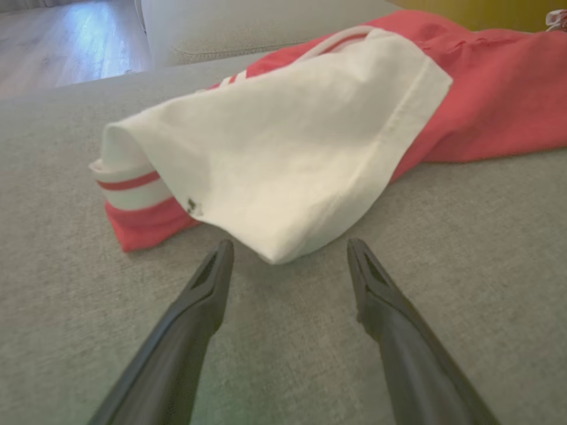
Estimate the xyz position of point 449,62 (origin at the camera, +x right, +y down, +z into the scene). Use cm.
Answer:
(10.3, -9.3, 17.7)

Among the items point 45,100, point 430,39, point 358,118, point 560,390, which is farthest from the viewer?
point 45,100

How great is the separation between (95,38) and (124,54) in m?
0.447

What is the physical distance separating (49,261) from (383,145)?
5.86 inches

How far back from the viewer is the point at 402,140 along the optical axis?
0.133 metres

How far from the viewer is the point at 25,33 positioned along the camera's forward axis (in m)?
1.884

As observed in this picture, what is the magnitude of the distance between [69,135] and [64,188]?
57 mm

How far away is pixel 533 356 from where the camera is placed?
9.3cm

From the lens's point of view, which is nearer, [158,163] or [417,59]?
[158,163]

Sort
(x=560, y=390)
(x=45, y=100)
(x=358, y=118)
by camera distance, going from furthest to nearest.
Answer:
(x=45, y=100) > (x=358, y=118) > (x=560, y=390)

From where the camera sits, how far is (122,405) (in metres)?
0.052

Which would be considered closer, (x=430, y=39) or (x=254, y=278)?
(x=254, y=278)

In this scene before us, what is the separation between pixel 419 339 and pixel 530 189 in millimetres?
133

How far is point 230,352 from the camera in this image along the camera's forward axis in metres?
0.092

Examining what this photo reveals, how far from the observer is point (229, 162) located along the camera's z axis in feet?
0.387

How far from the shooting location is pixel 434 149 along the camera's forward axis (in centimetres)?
14.9

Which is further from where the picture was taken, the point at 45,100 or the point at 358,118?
the point at 45,100

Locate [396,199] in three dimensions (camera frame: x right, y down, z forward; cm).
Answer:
(5.4, -0.6, 13.7)

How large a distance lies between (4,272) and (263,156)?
0.113 metres

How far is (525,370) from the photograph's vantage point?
0.090 m

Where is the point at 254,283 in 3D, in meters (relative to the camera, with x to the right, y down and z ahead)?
(-0.011, 0.027, 0.108)

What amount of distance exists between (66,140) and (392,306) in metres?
0.203

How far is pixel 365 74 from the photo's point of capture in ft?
0.418
